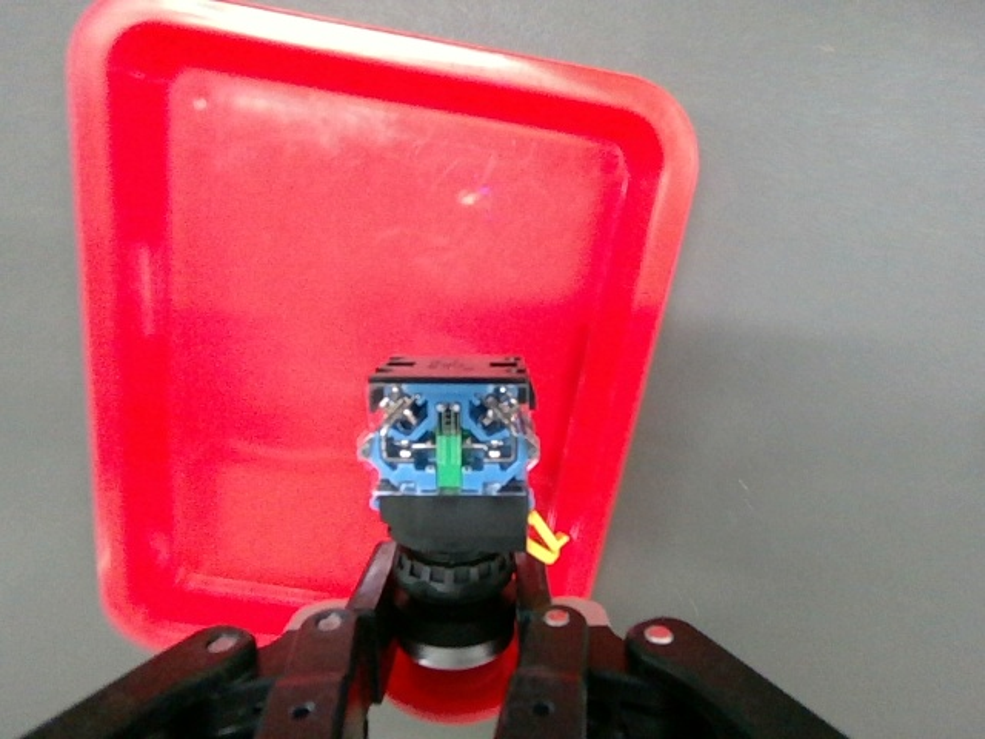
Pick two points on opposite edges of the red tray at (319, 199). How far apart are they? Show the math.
True size ≈ 27.4 cm
Edges: (85, 326), (667, 291)
Size in pixels = √((667 - 85)² + (326 - 291)²) = 583 px
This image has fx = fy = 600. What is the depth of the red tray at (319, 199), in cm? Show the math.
Depth = focal length · true size / size in pixels = 600 · 27.4 / 583 = 28.2 cm
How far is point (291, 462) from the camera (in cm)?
33.1
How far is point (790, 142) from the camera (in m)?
0.28
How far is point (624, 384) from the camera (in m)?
0.29
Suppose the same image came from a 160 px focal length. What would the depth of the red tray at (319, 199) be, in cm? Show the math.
Depth = focal length · true size / size in pixels = 160 · 27.4 / 583 = 7.5 cm
